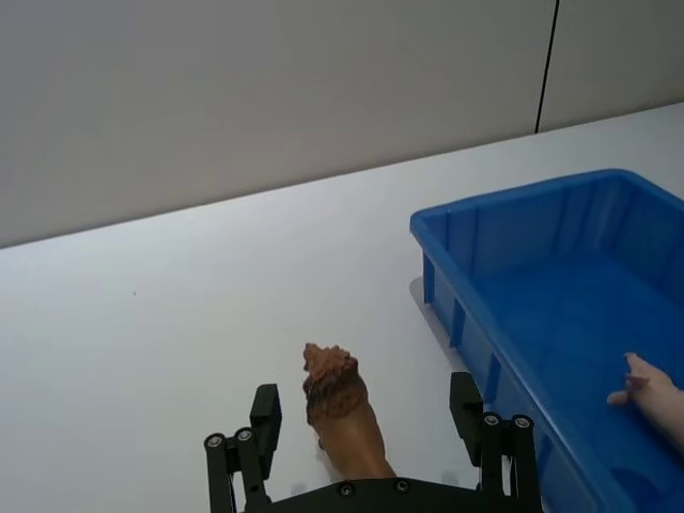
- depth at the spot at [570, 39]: 493 mm.
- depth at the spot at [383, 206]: 438 mm.
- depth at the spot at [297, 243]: 396 mm.
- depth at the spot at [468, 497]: 121 mm.
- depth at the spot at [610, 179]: 306 mm.
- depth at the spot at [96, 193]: 439 mm.
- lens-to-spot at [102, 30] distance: 366 mm.
